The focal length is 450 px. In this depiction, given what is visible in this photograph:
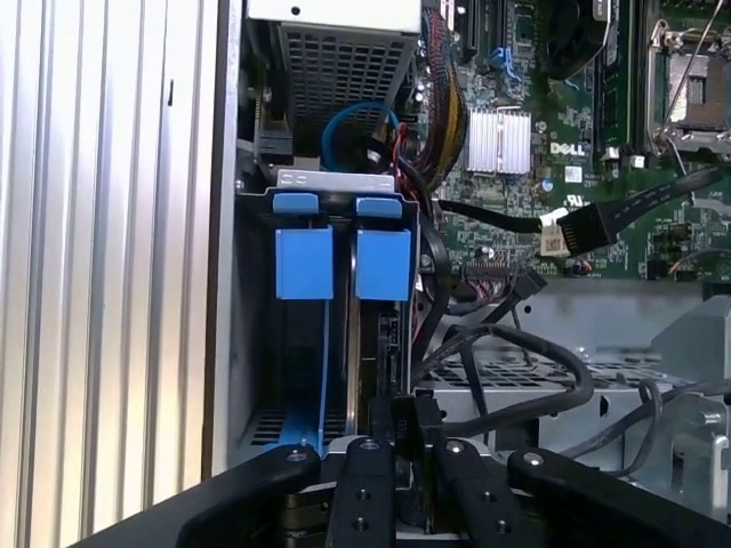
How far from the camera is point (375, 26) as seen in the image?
0.161 meters

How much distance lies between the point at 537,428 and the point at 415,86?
229mm

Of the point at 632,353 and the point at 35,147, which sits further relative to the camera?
the point at 632,353

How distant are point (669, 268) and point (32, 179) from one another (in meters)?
0.442

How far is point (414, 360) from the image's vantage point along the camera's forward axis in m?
0.229

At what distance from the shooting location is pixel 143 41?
1.024ft

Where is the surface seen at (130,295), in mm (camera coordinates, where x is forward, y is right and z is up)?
(309, -162, -11)

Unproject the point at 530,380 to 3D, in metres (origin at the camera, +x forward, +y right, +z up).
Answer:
(0.260, 0.095, -0.059)

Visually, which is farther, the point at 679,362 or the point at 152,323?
the point at 152,323

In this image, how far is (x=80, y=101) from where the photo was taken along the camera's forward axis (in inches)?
12.06

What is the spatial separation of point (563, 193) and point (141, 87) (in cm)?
30.7

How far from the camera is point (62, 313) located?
30.3 centimetres

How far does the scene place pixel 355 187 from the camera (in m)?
0.169

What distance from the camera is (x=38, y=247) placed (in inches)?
11.89

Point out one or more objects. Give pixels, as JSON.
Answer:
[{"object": "black plug", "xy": [409, 413]}]

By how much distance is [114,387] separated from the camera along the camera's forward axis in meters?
0.307

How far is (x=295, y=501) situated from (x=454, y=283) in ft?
0.758

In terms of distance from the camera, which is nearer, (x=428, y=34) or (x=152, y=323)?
(x=428, y=34)
